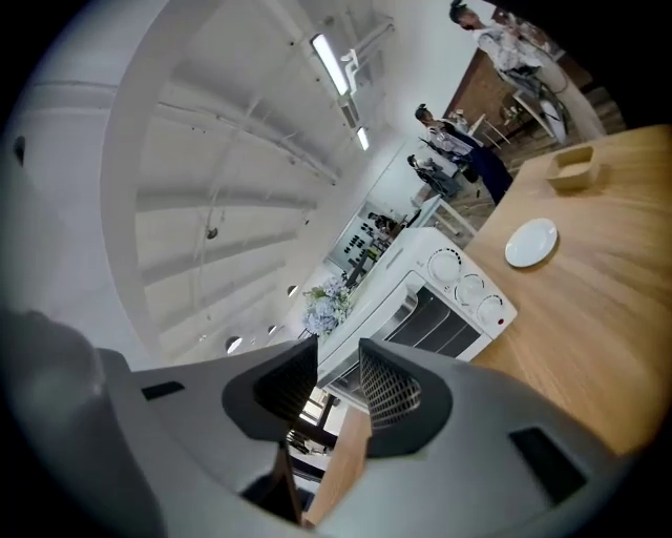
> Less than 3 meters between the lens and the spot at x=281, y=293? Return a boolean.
False
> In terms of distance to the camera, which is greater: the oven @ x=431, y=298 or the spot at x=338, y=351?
The spot at x=338, y=351.
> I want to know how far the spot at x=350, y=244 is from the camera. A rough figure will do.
6.7 meters.
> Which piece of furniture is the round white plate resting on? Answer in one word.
Table
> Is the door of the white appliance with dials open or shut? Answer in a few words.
Shut
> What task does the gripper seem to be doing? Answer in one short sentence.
The gripper seems to be approaching a white toaster oven on a wooden table.
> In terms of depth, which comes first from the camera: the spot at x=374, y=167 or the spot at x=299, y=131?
The spot at x=299, y=131.
